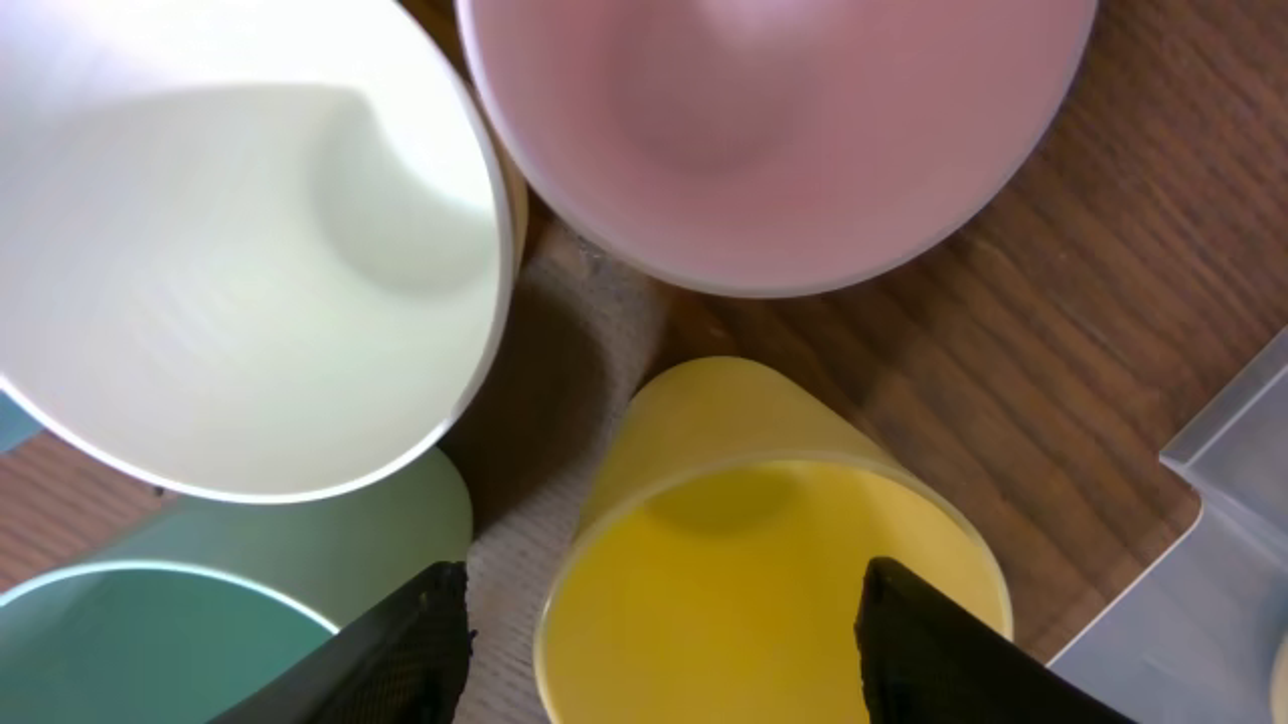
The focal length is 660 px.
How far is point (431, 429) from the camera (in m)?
0.095
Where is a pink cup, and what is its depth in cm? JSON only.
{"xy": [767, 139], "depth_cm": 16.3}
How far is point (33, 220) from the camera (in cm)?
9.3
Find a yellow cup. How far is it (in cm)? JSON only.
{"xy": [749, 503], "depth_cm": 19.0}
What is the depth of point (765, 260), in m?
0.093
